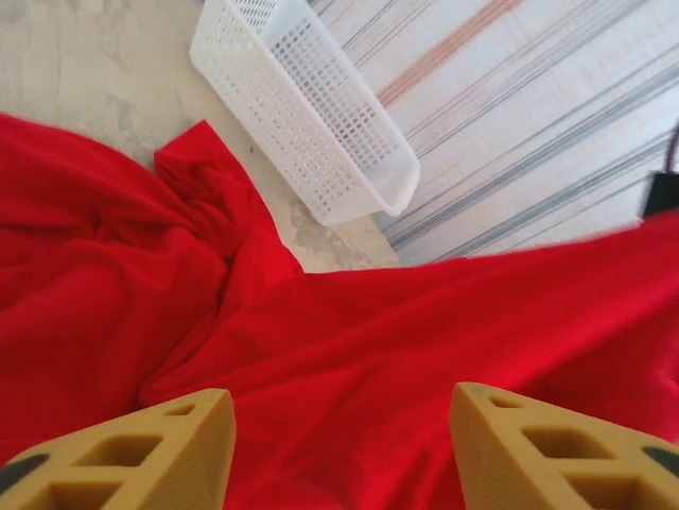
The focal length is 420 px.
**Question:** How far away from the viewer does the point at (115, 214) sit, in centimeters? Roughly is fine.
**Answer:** Roughly 29 cm from the viewpoint.

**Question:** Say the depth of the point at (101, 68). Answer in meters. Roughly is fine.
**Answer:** About 0.39 m from the camera.

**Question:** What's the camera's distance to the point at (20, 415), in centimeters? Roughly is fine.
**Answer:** Its depth is about 20 cm.

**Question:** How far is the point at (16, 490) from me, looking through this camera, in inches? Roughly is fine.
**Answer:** Estimated at 2 in.

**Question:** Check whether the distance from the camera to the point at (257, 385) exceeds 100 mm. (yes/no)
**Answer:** yes

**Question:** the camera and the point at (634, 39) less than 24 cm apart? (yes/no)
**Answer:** no

